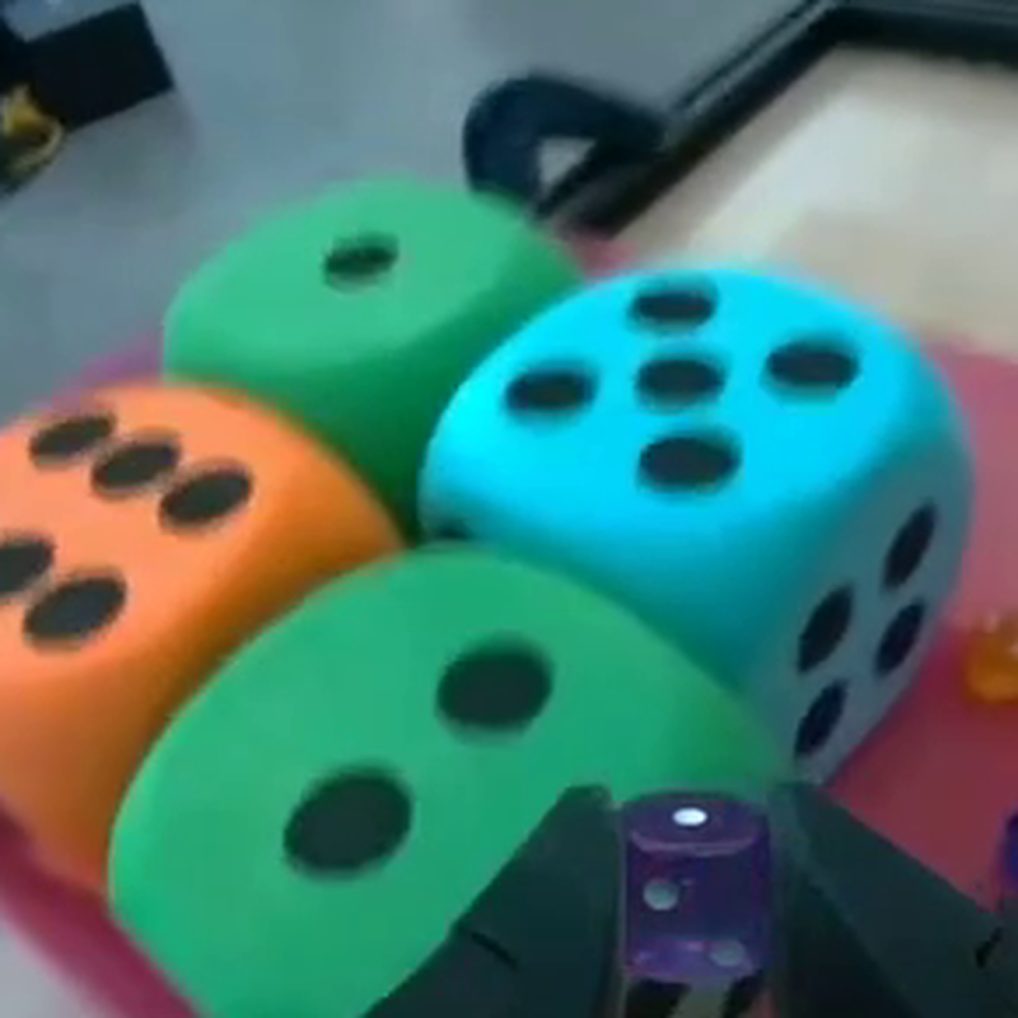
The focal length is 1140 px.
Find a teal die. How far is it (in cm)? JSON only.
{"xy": [697, 463], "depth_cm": 18.6}
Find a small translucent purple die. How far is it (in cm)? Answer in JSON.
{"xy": [694, 890], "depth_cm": 9.9}
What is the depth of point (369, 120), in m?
2.538
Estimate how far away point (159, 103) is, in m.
2.775
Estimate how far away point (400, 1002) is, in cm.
6.5
